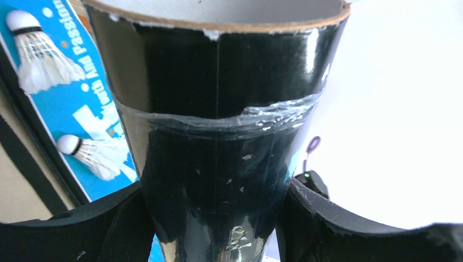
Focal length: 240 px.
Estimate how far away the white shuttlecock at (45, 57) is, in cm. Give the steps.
True span ≈ 7.8 cm
Opposite edges: (34, 17), (54, 86)
Apparent span = sqrt((54 - 34)^2 + (86 - 17)^2) = 72 px
Distance from the camera = focal length * true span / apparent span = 240 * 7.8 / 72 = 26.0 cm
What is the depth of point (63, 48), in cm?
30.9
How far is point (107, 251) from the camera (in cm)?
8.0
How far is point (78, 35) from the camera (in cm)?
32.5
